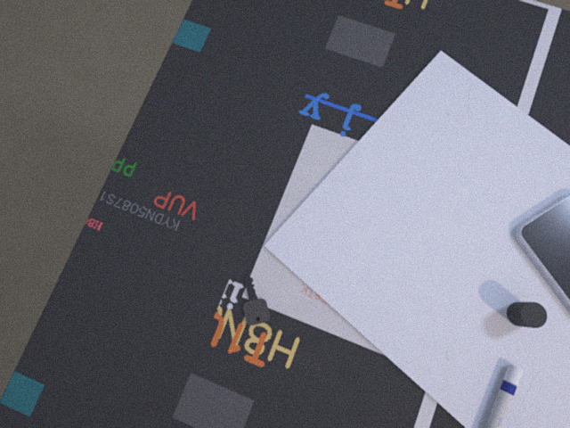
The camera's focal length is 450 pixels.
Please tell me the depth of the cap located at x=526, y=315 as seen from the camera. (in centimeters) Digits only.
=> 36.4
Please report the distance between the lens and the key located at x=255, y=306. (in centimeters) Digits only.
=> 40.1
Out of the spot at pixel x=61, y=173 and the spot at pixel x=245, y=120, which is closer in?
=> spot at pixel x=245, y=120
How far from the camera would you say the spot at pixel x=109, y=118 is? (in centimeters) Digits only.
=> 114.4
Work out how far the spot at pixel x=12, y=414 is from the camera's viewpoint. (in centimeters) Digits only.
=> 39.5
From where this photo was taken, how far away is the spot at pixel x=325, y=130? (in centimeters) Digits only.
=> 43.4
